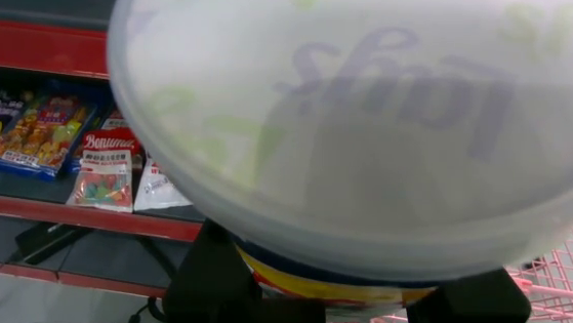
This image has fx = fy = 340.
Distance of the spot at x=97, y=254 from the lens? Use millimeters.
1010 millimeters

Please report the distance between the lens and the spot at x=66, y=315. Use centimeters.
103.1 centimeters

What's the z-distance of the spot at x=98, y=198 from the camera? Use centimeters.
65.3 centimeters

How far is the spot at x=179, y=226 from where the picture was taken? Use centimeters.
64.6 centimeters

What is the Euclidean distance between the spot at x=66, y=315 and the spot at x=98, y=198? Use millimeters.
619 millimeters

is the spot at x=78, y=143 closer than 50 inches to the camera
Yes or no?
yes

